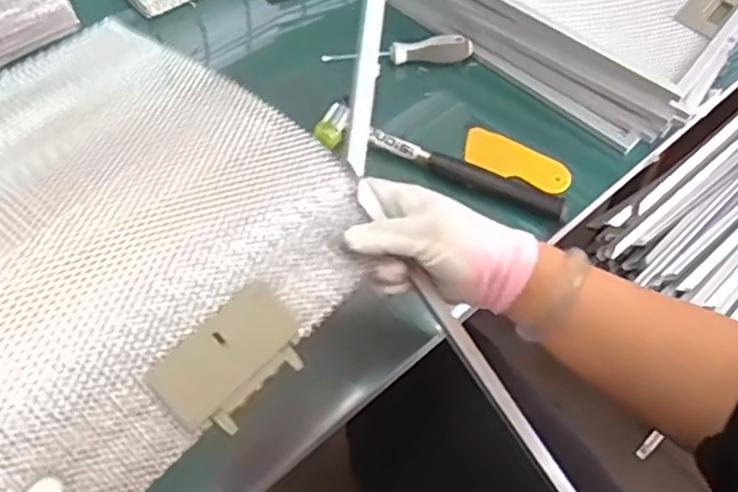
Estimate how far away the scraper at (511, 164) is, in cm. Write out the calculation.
Edges: (465, 141), (571, 184)
True size ≈ 11.2 cm
Apparent size = √((571 - 465)² + (184 - 141)²) = 114 px
Focal length ≈ 690 px
Distance from the camera = focal length × true size / apparent size = 690 × 11.2 / 114 = 67.8 cm
